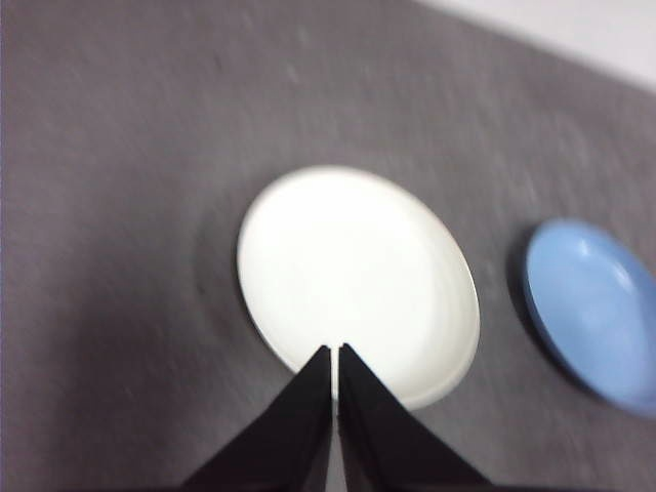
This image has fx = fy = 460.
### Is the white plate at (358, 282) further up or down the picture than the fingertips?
up

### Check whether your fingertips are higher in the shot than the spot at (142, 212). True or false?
false

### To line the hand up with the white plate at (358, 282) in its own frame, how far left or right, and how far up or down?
right 1.7 cm / down 8.9 cm

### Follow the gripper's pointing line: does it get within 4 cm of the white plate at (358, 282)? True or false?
false

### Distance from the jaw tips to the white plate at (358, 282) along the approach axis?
24.0 cm

